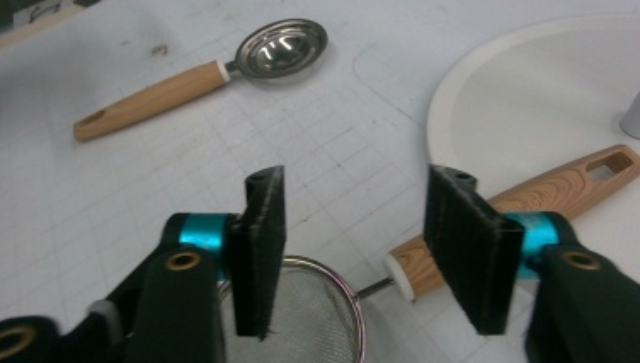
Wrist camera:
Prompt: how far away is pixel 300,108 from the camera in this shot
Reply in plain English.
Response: The depth of pixel 300,108 is 257 mm.

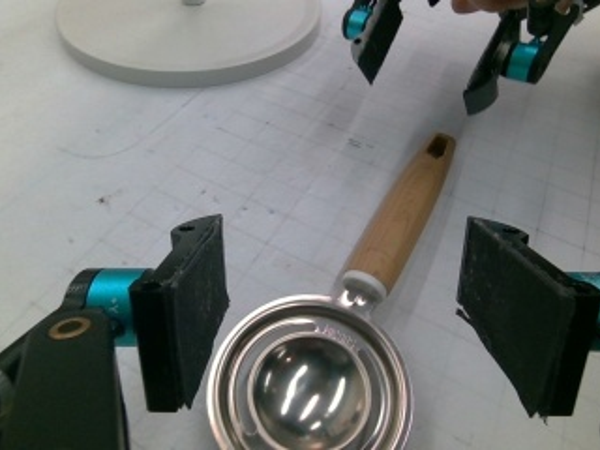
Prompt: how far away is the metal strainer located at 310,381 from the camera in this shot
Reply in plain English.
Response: The depth of the metal strainer located at 310,381 is 148 mm.

